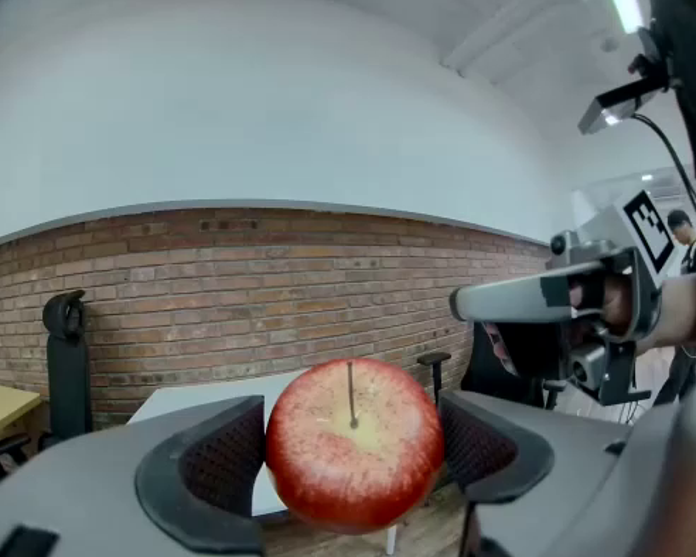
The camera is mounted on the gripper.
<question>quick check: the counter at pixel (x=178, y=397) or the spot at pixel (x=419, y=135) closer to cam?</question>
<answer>counter at pixel (x=178, y=397)</answer>
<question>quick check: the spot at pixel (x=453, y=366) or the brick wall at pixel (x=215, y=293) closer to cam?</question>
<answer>brick wall at pixel (x=215, y=293)</answer>
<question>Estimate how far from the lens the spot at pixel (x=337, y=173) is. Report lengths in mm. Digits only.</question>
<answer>799</answer>
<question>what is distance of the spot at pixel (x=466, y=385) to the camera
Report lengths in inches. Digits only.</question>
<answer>42.0</answer>
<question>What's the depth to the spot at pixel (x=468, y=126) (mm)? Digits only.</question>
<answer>1191</answer>
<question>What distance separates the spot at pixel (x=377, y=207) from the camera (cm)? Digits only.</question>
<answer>87.0</answer>
